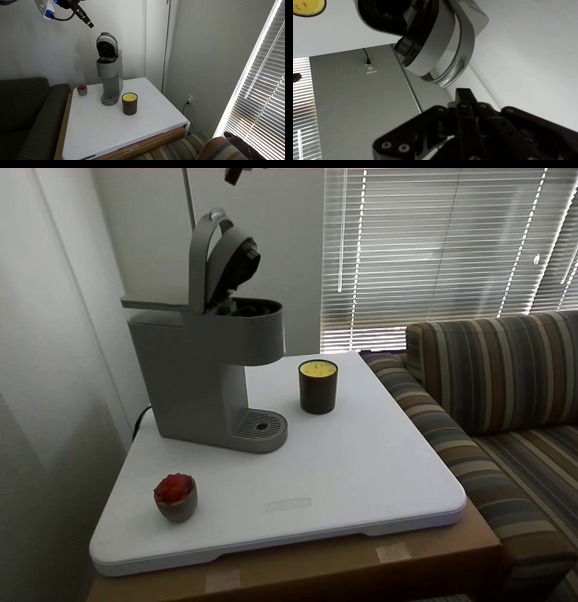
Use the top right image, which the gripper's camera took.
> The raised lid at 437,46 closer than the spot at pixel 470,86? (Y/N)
Y
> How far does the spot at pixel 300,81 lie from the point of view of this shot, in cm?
95.2 centimetres
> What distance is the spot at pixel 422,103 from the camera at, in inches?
41.0 inches
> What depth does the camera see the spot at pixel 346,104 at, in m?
0.935 metres
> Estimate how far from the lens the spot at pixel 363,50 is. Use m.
1.121 metres
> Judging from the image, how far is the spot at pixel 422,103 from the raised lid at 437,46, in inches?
33.7 inches
